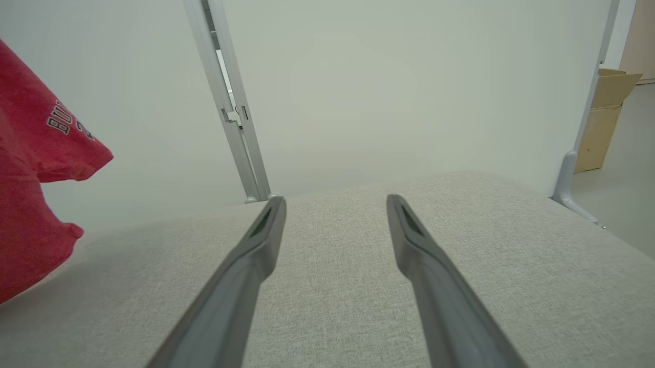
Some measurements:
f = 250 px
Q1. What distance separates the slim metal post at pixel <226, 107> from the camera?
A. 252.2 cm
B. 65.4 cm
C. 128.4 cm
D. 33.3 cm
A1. B

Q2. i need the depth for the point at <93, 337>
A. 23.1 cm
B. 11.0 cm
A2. A

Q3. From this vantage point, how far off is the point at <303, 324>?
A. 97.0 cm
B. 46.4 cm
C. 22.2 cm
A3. C

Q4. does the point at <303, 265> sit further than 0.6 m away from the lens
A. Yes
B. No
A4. B

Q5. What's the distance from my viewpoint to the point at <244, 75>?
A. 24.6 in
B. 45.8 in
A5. A

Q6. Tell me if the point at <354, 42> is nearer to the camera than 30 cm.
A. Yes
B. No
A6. B

